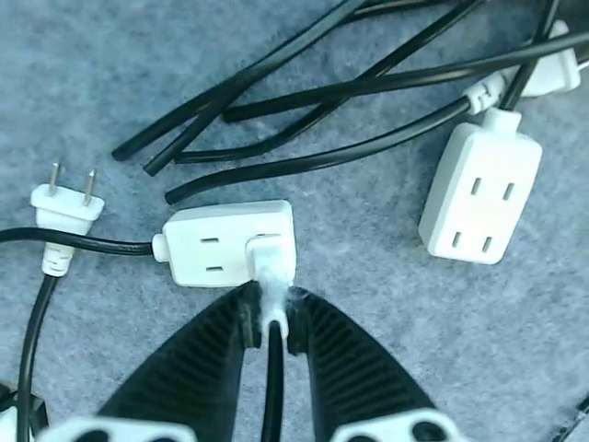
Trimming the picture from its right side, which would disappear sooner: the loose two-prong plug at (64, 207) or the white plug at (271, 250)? The white plug
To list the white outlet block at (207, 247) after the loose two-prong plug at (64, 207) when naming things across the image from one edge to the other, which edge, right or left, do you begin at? Left
